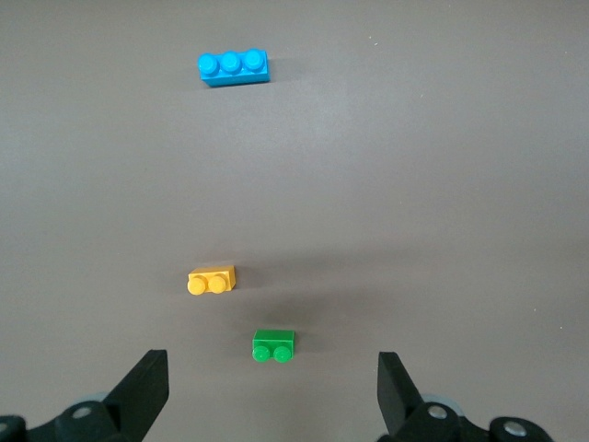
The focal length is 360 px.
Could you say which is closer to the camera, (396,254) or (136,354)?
(396,254)

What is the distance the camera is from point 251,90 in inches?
21.02

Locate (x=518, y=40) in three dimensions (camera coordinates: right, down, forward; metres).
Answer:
(0.320, -0.266, 0.512)

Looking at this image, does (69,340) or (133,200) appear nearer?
(133,200)

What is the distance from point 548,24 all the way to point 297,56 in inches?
14.26

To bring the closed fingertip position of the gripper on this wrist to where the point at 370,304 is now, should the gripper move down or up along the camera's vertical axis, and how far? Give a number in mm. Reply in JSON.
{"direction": "down", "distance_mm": 66}

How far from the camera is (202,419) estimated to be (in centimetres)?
61.6

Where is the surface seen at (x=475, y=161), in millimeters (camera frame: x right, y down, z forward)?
(270, -96, 538)

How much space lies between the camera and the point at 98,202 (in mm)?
565

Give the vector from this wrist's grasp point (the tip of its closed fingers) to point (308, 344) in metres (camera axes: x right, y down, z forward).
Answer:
(0.029, 0.136, 0.425)

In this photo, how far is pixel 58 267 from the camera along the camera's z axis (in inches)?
22.95

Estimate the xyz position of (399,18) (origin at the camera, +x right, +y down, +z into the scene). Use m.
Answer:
(0.148, -0.298, 0.512)

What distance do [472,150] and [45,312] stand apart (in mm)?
739

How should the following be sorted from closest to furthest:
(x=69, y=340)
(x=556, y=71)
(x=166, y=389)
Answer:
(x=166, y=389) → (x=556, y=71) → (x=69, y=340)

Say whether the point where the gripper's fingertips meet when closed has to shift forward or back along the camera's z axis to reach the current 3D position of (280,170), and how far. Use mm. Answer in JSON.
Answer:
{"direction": "forward", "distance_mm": 386}

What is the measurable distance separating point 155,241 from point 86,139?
0.621 feet

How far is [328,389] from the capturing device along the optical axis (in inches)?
23.61

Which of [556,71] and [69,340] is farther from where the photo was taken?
[69,340]

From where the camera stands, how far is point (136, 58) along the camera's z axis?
53.1 centimetres

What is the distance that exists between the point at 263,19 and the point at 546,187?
0.494 meters

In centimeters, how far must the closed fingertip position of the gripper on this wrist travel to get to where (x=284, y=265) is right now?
40.7

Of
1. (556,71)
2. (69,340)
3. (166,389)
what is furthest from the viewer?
(69,340)

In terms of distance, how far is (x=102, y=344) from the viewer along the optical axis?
0.601 meters

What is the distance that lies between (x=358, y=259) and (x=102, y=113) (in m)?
0.456

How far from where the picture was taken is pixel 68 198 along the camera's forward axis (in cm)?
56.5

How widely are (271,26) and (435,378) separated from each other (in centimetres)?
61.3

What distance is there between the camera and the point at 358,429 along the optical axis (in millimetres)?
609
